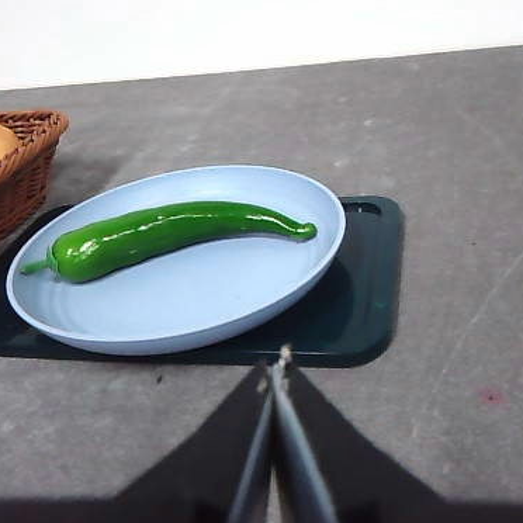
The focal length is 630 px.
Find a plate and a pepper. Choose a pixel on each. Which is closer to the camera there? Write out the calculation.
Plate: pixel (194, 307), depth ≈ 35.6 cm
Pepper: pixel (169, 236), depth ≈ 39.6 cm
Depths: 35.6 < 39.6
Closer: plate
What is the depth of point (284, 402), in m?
0.108
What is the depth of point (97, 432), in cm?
29.5
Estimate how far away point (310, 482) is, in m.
0.088
